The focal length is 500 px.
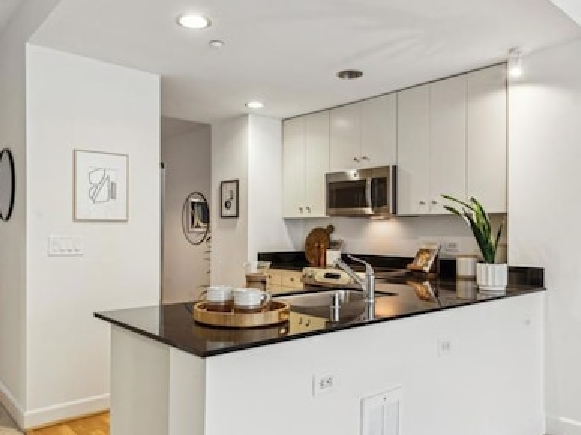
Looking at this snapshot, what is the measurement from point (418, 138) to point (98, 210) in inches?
92.0

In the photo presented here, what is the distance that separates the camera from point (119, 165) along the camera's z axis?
3298 millimetres

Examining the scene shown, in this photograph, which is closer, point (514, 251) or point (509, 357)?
point (509, 357)

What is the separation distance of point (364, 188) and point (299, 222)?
119 cm

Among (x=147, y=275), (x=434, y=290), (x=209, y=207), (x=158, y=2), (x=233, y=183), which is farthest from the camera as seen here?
(x=209, y=207)

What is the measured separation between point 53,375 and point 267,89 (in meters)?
2.52

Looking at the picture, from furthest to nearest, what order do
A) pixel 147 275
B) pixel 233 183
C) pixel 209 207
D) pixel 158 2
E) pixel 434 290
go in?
pixel 209 207, pixel 233 183, pixel 147 275, pixel 434 290, pixel 158 2

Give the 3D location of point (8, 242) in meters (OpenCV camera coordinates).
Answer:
(-1.87, 0.17, 3.25)

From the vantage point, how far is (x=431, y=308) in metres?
2.09

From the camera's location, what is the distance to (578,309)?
2819 millimetres

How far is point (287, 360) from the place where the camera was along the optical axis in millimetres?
1571

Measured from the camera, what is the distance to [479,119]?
11.1 ft

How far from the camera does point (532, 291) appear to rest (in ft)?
9.13

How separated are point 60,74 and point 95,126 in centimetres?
36

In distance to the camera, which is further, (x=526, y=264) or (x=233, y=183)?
(x=233, y=183)

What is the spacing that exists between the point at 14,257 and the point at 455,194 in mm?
2972

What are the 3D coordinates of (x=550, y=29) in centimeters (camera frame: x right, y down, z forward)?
(139, -100, 272)

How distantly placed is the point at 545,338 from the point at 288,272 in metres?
2.13

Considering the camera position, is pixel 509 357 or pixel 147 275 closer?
pixel 509 357

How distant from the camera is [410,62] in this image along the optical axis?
328cm

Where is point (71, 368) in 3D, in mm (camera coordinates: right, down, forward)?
(-1384, 955, 3079)

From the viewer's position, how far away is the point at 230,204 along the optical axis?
4945mm

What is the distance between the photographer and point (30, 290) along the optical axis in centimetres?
292
